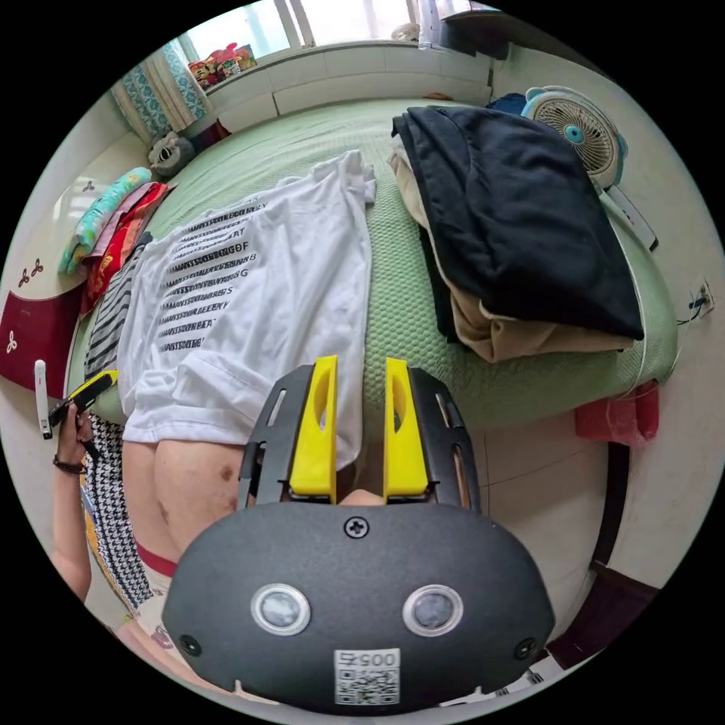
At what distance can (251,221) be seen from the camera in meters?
0.269

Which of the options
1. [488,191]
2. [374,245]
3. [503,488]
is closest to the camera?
[488,191]

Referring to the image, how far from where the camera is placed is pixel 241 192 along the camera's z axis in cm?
30.9

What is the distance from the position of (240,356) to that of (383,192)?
0.288m

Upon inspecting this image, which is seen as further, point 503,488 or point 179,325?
point 503,488

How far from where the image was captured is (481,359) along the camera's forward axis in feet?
0.591

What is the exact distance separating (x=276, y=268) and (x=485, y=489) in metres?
0.761

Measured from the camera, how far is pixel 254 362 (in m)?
0.203

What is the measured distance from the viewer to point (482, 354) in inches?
5.25

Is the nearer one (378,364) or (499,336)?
(499,336)

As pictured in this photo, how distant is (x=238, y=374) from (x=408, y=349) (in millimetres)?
172

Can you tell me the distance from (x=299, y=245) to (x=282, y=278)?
0.052 m

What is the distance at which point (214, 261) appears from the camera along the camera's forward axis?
262 mm

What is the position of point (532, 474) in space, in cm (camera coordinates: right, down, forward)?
(55.5, 36.0, 51.1)

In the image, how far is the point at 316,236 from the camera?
0.238 m

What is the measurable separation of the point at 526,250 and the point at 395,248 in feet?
0.518

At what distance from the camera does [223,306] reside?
231mm

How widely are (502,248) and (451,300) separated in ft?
0.217

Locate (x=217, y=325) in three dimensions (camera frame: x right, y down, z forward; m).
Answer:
(-0.181, -0.050, 0.222)

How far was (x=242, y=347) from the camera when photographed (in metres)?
0.207

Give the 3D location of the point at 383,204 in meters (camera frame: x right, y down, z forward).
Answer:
(0.025, -0.216, 0.235)

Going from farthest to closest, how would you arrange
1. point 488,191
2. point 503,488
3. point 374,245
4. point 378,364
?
point 503,488 → point 374,245 → point 378,364 → point 488,191

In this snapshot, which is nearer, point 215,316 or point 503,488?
point 215,316
